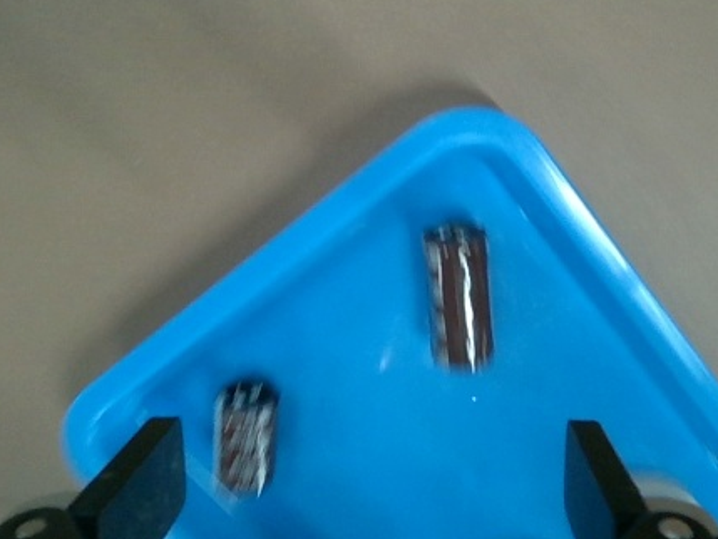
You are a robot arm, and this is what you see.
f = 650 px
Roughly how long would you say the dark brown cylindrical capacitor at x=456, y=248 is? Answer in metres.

0.07 metres or so.

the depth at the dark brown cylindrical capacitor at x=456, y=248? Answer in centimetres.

Roughly 28 centimetres from the viewpoint.

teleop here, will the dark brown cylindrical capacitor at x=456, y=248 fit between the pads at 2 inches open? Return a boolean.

True

